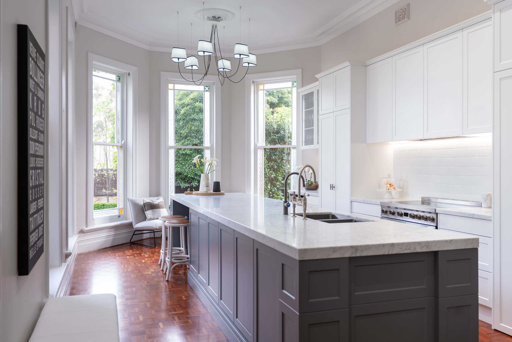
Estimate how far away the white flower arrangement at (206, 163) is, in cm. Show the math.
Endpoints: (192, 160), (217, 160)
Physical span ≈ 35.9 cm
Apparent span = 217 − 192 = 25 px
Focal length ≈ 370 px
Distance from the camera = focal length × physical span ÷ apparent span = 370 × 35.9 ÷ 25 = 531.3 cm
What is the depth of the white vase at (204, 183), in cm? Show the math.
Endpoints: (205, 173), (204, 191)
Physical span ≈ 26.0 cm
Apparent span = √((205 − 204)² + (191 − 173)²) = 18 px
Distance from the camera = focal length × physical span ÷ apparent span = 370 × 26.0 ÷ 18 = 534.4 cm
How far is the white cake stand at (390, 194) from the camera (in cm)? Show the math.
Endpoints: (377, 194), (401, 193)
Physical span ≈ 30.2 cm
Apparent span = √((401 − 377)² + (194 − 193)²) = 24 px
Distance from the camera = focal length × physical span ÷ apparent span = 370 × 30.2 ÷ 24 = 465.6 cm
